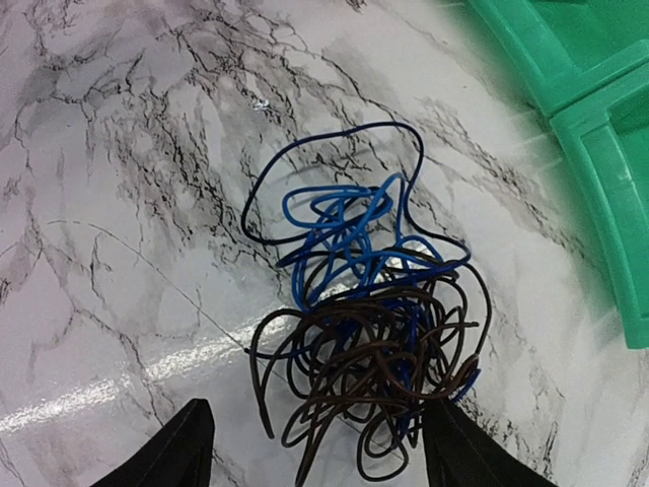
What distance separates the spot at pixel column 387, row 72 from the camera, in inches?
The spot at pixel column 387, row 72 sits about 7 in away.

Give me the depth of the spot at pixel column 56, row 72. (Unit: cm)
I'd estimate 17 cm.

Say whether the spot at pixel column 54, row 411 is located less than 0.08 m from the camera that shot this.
no

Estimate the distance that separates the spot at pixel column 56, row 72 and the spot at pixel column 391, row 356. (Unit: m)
It comes to 0.26 m.

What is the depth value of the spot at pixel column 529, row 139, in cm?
16 cm from the camera.

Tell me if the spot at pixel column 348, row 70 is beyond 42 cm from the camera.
no

